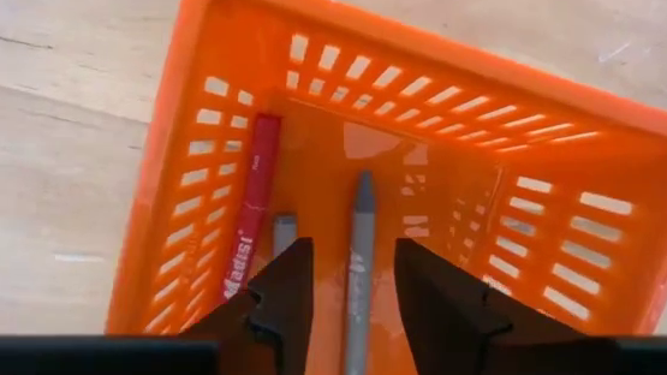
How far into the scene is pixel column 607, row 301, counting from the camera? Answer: Approximately 9.9 centimetres.
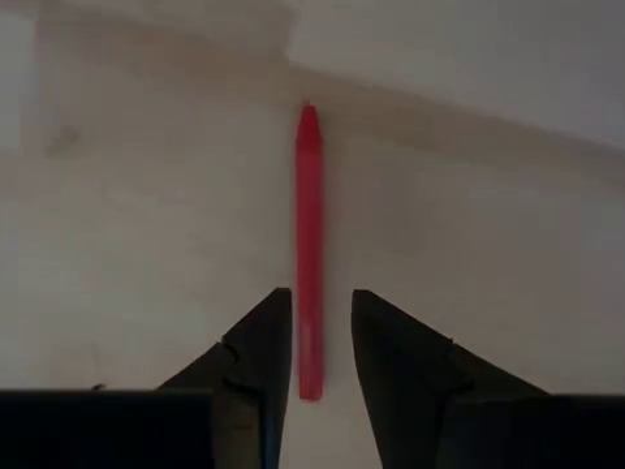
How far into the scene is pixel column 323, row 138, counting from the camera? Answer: Approximately 12.6 centimetres.
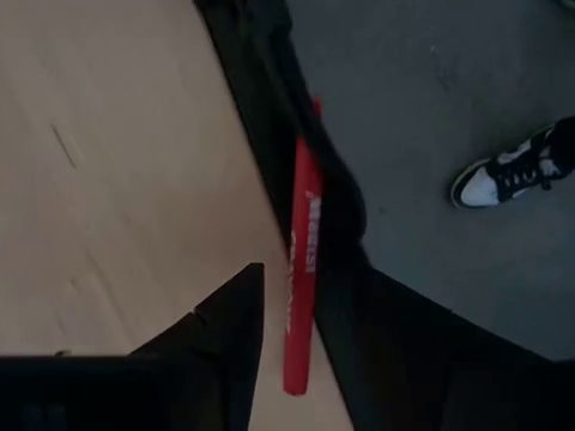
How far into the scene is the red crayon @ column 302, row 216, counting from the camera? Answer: Approximately 11.6 centimetres.
